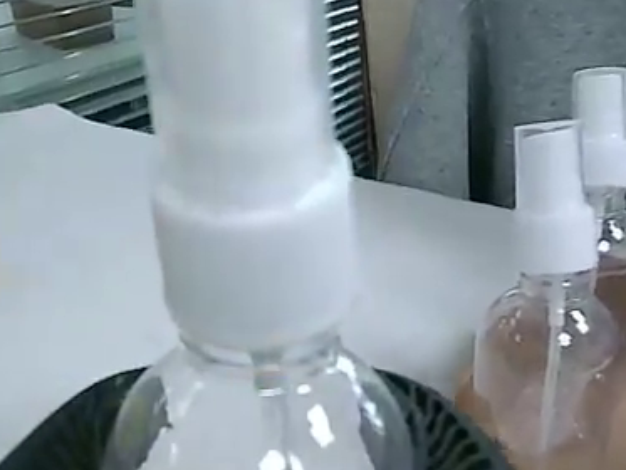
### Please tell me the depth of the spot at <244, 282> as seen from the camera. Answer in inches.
3.4in

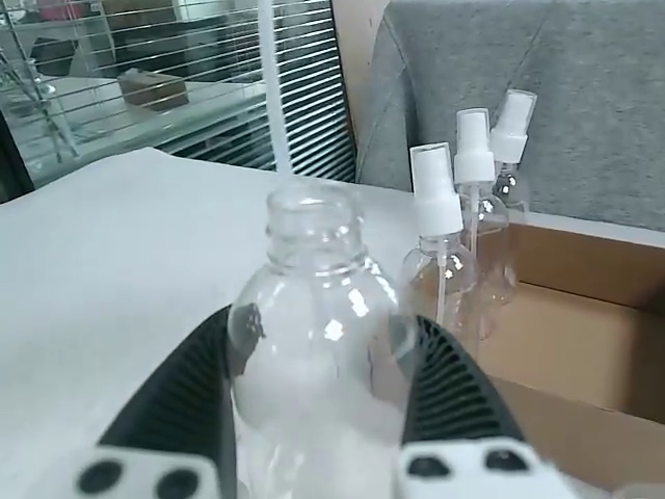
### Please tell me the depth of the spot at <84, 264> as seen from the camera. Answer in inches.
17.8in

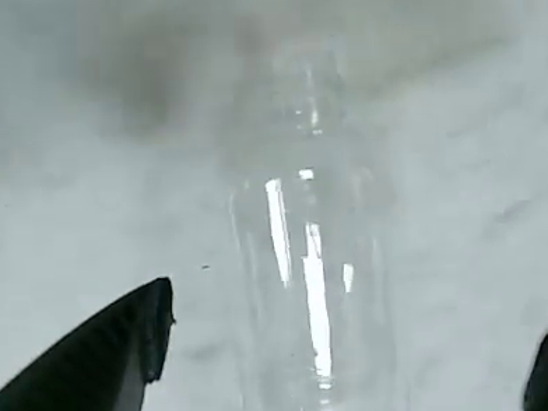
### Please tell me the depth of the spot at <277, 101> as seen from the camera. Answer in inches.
6.3in

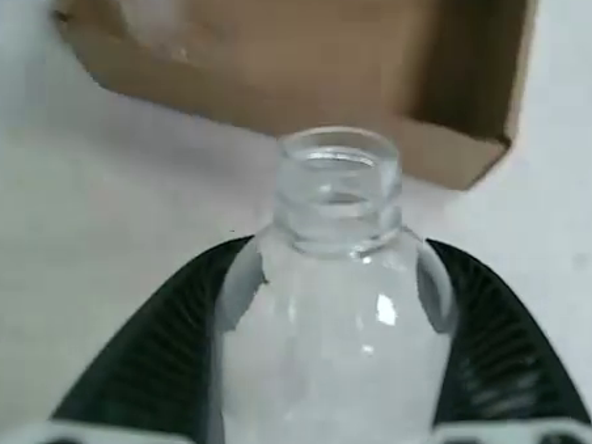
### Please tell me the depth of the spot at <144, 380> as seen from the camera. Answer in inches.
3.7in

